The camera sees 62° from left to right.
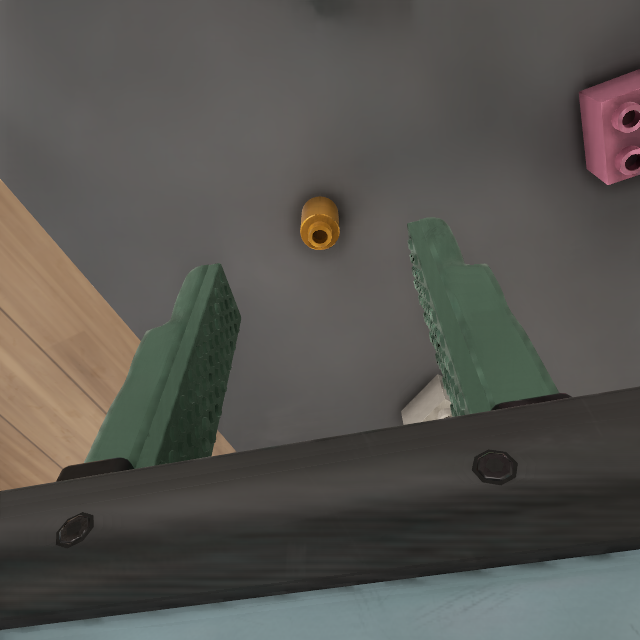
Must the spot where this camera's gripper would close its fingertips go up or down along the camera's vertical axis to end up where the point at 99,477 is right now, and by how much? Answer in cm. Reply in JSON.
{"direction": "down", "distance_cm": 3.5}

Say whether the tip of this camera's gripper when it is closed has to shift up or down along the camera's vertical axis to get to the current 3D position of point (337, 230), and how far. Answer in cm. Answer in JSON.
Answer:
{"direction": "up", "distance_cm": 2.2}

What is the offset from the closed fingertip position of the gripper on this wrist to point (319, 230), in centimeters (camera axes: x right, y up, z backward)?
(0.0, 2.2, -5.7)

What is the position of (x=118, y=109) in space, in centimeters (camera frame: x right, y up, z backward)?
(-7.7, 8.1, -20.2)

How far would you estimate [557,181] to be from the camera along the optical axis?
8.58 inches

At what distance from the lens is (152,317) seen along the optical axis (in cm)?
25.6

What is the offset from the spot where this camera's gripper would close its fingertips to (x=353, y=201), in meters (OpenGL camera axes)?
(0.014, 0.036, -0.071)

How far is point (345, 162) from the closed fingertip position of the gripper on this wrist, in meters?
0.080

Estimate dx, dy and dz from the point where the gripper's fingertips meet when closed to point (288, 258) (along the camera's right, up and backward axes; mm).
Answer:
(-14, 14, -86)

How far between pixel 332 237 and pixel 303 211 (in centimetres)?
1.8

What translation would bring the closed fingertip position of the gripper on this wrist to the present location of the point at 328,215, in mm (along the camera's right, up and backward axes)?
(3, 27, -54)

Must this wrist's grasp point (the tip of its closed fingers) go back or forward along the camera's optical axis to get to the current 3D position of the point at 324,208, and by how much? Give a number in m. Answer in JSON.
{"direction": "forward", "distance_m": 0.059}

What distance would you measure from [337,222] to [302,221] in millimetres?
14

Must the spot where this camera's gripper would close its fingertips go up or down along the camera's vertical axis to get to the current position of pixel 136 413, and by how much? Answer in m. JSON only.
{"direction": "down", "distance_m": 0.031}

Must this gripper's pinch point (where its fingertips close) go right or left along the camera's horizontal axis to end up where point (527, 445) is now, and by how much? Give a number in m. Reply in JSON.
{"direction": "right", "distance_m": 0.023}

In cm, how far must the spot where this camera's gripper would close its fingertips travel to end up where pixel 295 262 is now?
8.8

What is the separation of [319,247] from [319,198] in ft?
0.079

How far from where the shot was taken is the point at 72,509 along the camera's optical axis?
2.65 inches

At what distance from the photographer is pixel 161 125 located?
8.10 inches

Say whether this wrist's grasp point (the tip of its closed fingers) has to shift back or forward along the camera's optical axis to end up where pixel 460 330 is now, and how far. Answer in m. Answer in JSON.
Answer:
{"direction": "back", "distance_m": 0.052}
